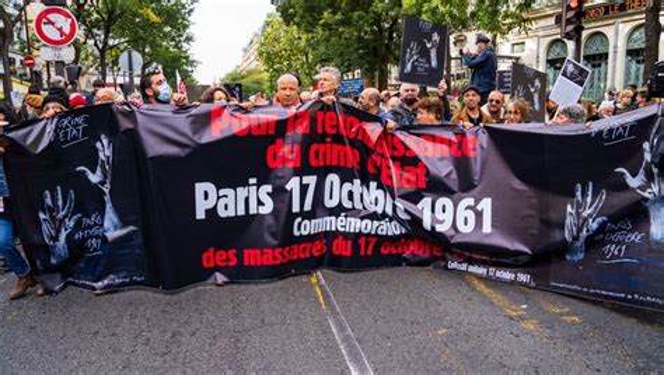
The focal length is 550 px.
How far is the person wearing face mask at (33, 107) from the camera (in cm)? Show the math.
Edge pixels: (32, 93), (32, 118)
Real size ≈ 33.8 cm
Size in pixels = 118 - 93 = 25 px
Distance = focal length · real size / size in pixels = 550 · 33.8 / 25 = 743.6 cm
